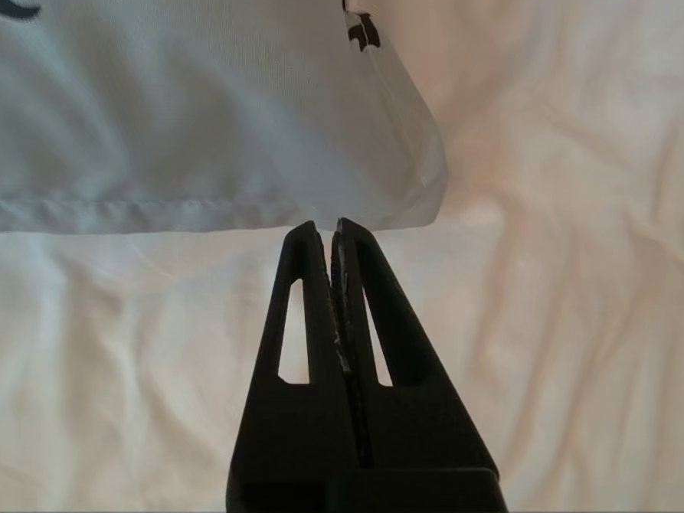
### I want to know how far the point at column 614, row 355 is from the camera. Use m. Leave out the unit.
0.244

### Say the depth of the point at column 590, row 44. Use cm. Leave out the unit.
24.6

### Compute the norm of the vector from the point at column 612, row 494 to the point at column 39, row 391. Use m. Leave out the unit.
0.262

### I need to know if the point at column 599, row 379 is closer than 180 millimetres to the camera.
no

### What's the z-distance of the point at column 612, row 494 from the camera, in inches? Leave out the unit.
9.5

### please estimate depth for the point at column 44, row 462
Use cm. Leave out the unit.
19.4

